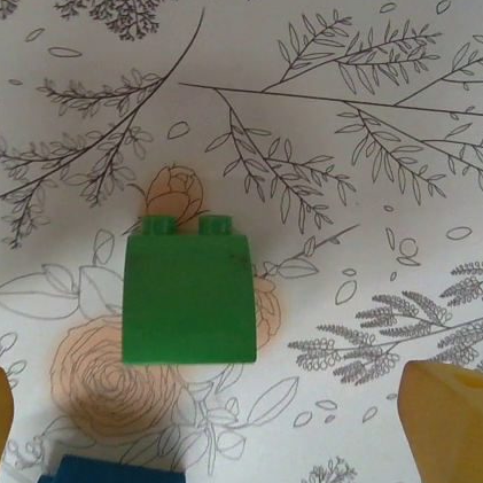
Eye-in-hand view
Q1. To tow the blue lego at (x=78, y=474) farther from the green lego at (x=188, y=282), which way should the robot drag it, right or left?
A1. Left

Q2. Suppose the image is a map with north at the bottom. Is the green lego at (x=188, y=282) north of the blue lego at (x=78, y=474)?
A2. No

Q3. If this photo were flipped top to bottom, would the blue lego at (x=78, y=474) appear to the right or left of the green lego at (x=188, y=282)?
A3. Left

